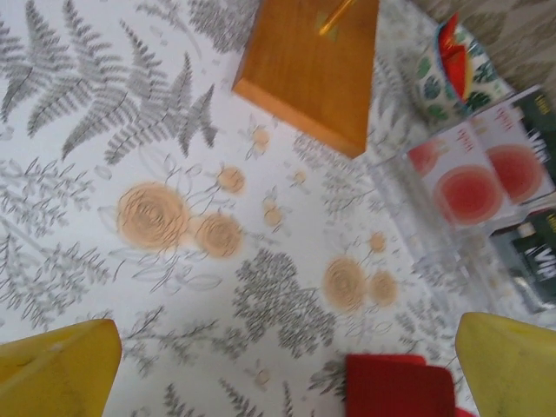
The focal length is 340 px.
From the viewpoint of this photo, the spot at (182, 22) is 9.5in away.
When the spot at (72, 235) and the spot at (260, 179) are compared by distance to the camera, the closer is the spot at (72, 235).
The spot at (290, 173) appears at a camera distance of 10.2in.
